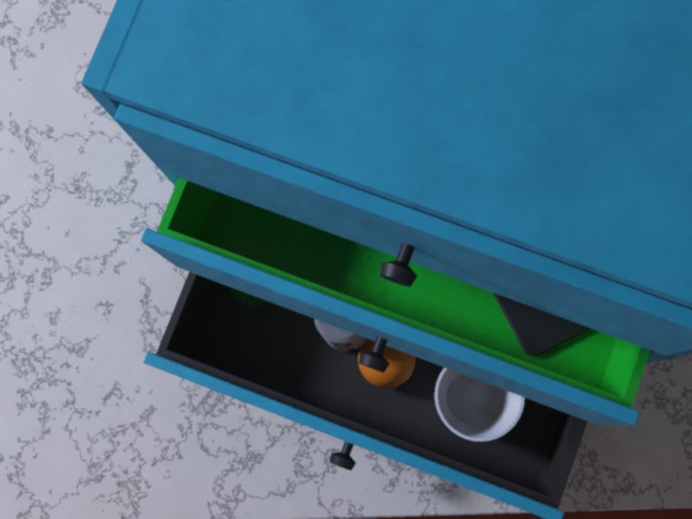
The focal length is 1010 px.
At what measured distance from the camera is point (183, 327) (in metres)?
1.062

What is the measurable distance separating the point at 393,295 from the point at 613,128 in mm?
363

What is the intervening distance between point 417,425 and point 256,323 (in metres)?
0.213

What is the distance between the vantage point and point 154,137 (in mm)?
696

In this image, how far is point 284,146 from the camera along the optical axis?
660mm

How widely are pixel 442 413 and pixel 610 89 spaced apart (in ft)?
1.527

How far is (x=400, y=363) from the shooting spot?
1.071 metres

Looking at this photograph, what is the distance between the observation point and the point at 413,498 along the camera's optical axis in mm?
1119

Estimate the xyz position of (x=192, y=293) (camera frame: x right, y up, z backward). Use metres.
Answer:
(-0.159, -0.035, -1.046)

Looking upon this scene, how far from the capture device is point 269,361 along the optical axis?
1.132 metres

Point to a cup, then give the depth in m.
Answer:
(476, 406), 1.110 m

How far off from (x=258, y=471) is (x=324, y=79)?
592mm

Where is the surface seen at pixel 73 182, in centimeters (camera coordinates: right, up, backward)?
(-32.3, 9.1, -119.4)

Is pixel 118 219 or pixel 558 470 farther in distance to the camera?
pixel 118 219

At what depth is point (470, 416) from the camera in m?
1.109

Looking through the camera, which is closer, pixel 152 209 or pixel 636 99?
pixel 636 99

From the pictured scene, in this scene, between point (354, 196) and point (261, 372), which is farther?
point (261, 372)

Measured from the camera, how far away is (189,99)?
668 mm
